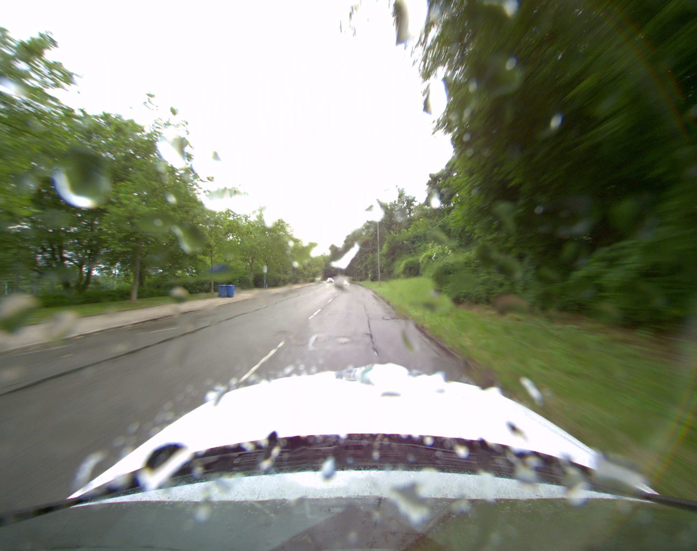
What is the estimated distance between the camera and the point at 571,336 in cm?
432

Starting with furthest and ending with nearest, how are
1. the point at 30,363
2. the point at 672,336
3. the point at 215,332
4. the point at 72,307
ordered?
the point at 72,307
the point at 215,332
the point at 30,363
the point at 672,336

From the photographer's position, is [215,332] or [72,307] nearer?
[215,332]

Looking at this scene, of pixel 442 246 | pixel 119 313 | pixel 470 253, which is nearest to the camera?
pixel 470 253

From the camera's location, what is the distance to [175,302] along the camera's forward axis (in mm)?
18090

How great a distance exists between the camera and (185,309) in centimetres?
1467

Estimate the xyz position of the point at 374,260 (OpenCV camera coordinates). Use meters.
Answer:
(4.92, -2.76, 48.68)

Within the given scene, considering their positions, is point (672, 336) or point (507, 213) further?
point (507, 213)

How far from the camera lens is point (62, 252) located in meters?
15.6

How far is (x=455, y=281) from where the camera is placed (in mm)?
10453

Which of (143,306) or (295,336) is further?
(143,306)

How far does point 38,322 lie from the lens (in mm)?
10372

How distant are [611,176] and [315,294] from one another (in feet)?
71.9

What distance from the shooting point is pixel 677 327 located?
3714mm

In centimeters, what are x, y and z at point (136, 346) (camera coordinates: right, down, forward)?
(-519, 171, 655)

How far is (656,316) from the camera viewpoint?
401cm

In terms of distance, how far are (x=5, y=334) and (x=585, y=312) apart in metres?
16.0

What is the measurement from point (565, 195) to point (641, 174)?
1291mm

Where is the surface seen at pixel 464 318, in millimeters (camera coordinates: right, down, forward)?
(3050, 1099, 6794)

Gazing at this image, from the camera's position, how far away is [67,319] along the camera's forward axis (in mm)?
11158

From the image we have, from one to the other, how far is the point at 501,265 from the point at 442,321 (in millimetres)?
5233

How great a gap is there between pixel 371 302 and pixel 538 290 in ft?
34.7

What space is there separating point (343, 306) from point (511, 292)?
8.07 metres
